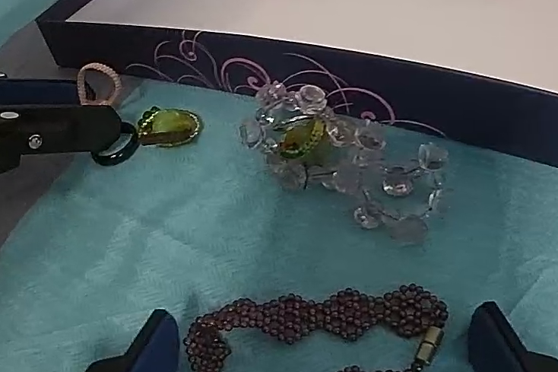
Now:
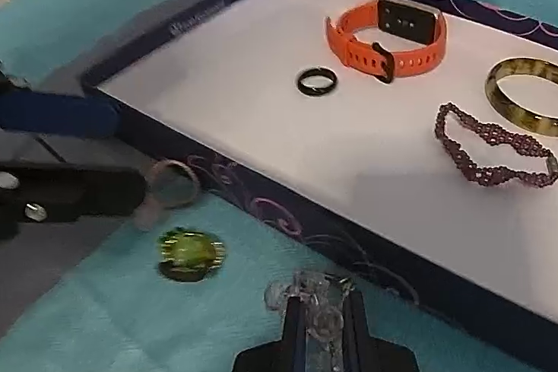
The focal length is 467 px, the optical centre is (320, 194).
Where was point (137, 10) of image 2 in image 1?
out of view
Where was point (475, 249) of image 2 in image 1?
hidden
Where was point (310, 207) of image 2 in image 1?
[280, 48]
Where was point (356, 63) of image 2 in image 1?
out of view
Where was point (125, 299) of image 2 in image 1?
[114, 183]
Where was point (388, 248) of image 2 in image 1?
[355, 60]
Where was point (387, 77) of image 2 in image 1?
out of view
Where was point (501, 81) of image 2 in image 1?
out of view
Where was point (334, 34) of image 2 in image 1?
out of view
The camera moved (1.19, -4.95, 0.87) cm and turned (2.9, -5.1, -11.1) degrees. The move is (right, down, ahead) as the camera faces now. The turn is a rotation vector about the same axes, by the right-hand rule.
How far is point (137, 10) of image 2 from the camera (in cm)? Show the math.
Match in image 1: out of view, so can't triangulate
Depth by eye ≈ 34.1 cm
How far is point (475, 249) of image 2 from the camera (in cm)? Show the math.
Match in image 1: hidden, so can't triangulate
Depth by eye ≈ 17.2 cm
